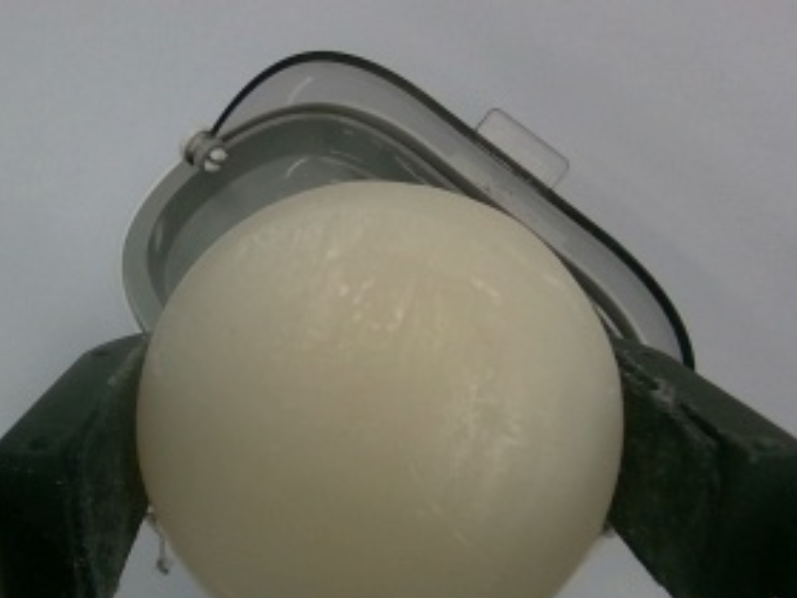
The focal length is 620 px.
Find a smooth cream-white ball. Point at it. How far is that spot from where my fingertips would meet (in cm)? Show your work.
Where the fingertips would meet: at (366, 377), depth ≈ 11.2 cm
Smooth cream-white ball: at (379, 391), depth ≈ 7.5 cm
Ahead = object depth - fingertip depth = 7.5 - 11.2 = -3.7 cm
Right of the fingertips ≈ -0.1 cm
Down from the fingertips ≈ 0.0 cm
Total distance = sqrt(ahead^2 + right^2 + down^2) = sqrt((-3.7)^2 + (-0.1)^2 + 0.0^2) = 3.7 cm
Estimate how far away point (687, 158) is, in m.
0.184
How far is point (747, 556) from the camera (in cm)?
6.8
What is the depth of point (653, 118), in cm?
18.7
